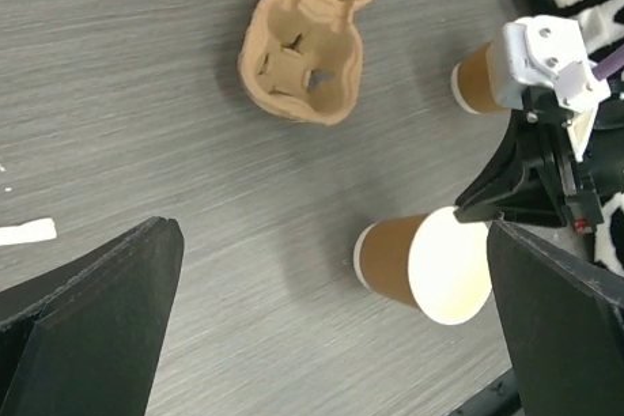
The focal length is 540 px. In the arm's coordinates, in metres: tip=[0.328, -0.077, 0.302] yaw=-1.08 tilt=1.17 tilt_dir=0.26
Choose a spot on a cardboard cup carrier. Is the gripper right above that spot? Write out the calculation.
Cardboard cup carrier: at (299, 60)
Where the gripper would land: (150, 267)
Gap right in the picture ~ 0.112 m
Gap up in the picture ~ 0.184 m
Picture right, in the arm's axes = (cos(yaw), sin(yaw)) = (cos(-1.08), sin(-1.08)) = (0.471, -0.882)
Picture up, in the arm's axes = (-sin(yaw), cos(yaw)) = (0.882, 0.471)
Move = gap right * picture right + gap up * picture up = 0.112 * (0.471, -0.882) + 0.184 * (0.882, 0.471) = (0.215, -0.012) m
Goal = tip + move = (0.328, -0.077) + (0.215, -0.012) = (0.543, -0.089) m
Distance to move = sqrt(0.215**2 + (-0.012)**2) = 0.215 m
Lined up (within 0.02 m)? 0.215 >= 0.02, so no
